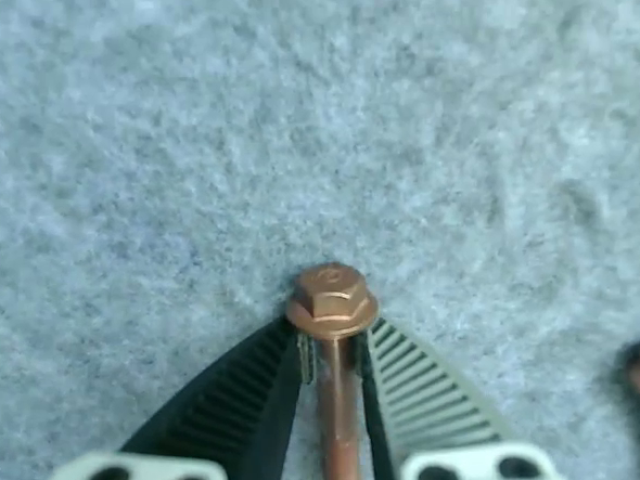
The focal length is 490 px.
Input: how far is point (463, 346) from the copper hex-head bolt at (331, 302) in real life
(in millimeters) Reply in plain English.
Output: That's roughly 41mm.
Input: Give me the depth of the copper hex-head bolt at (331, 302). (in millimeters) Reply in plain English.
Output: Maybe 106mm.
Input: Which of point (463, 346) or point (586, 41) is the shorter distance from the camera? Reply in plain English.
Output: It looks like point (586, 41) is nearer.
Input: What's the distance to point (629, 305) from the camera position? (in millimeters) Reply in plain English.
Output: Estimated at 121mm.
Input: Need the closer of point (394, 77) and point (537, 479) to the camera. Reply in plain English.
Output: The closer one is point (537, 479).
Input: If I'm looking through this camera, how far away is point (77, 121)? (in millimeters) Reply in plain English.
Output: 104mm from the camera.
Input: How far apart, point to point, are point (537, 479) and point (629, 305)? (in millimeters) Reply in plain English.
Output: Roughly 68mm.
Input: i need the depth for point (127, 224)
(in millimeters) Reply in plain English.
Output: It's 112mm away.
